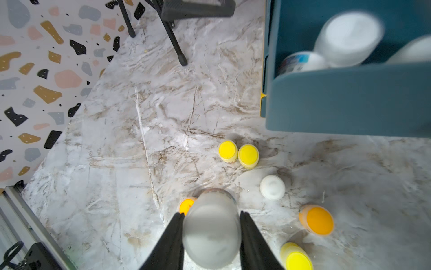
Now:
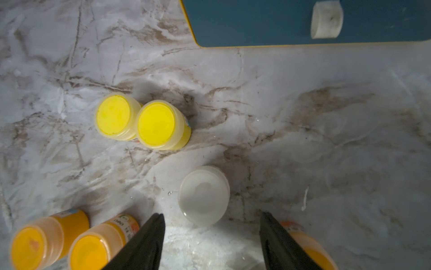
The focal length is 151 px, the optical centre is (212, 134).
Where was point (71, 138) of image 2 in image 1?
[191, 160]
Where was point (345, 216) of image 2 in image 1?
[346, 206]
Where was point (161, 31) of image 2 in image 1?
[239, 108]
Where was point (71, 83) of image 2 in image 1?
[191, 132]
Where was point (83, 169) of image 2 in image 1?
[198, 176]
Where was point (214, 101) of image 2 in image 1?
[270, 144]
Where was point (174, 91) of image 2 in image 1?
[248, 138]
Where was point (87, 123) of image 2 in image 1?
[200, 152]
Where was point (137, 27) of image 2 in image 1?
[226, 105]
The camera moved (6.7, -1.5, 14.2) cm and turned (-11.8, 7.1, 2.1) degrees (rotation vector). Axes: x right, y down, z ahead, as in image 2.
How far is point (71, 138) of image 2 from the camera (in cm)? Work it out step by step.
Same point in image 1: (191, 160)
Lens distortion: small
Corrected for the turn = (191, 160) rotated by (11.8, -7.1, -2.1) degrees = (172, 130)
Shift in x = 172 − 71 = 101 px
Pixels from centre = 172 − 212 = -40 px
Depth = (focal length × move right − pixels from centre × move ahead) / shift = (151 × 6.7 − (-40) × 14.2) / 101 = (1011.7 − (-568)) / 101 = 1579.7 / 101 = 15.6 cm
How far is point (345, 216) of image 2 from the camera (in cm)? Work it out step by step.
Same point in image 1: (346, 206)
Lens distortion: small, but non-square pixels can throw off triangulation
Estimated depth ≈ 11.3 cm
